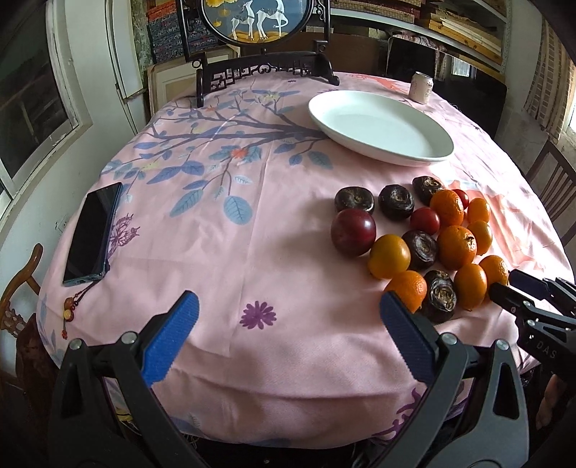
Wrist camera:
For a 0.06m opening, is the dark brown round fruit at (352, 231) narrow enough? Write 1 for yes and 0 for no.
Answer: 1
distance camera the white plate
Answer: 0.337m
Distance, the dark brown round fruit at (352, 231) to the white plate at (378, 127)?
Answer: 0.269m
